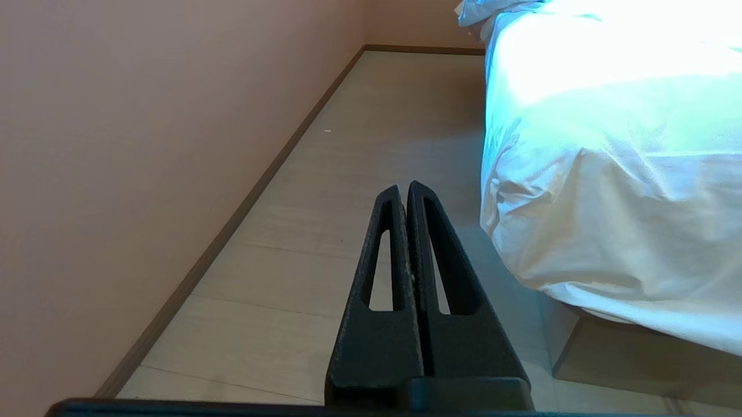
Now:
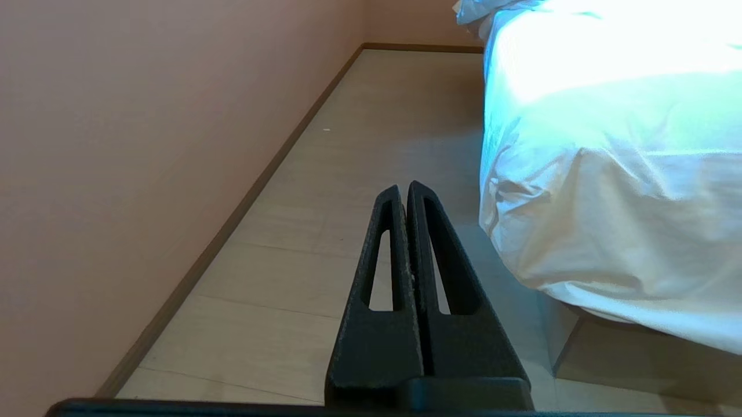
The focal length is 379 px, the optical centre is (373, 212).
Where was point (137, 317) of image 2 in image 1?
[138, 317]
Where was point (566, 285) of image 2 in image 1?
[566, 285]
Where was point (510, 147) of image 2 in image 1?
[511, 148]
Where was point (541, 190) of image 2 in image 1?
[542, 190]
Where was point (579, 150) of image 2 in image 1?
[580, 151]
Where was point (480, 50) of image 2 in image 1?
[481, 52]
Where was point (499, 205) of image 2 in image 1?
[500, 206]
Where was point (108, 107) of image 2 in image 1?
[111, 107]
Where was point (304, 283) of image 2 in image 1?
[304, 283]
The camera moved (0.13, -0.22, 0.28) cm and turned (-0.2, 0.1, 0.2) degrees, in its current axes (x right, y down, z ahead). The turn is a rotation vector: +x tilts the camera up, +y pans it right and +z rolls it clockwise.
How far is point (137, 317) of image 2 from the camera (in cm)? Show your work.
Match in image 1: (138, 317)
Lens distortion: small
With the camera's turn undone = (138, 317) rotated by (0.2, -0.1, -0.2) degrees = (138, 317)
Shift in x = 138 - 137 = 1 px, too small to triangulate
Estimated depth ~ 80.9 cm
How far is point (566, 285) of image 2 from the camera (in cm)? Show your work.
Match in image 1: (566, 285)
Lens distortion: small
With the camera's turn undone = (566, 285) rotated by (0.2, -0.1, -0.2) degrees = (565, 283)
Shift in y = 283 - 285 = -2 px, too small to triangulate
Estimated depth ~ 54.0 cm
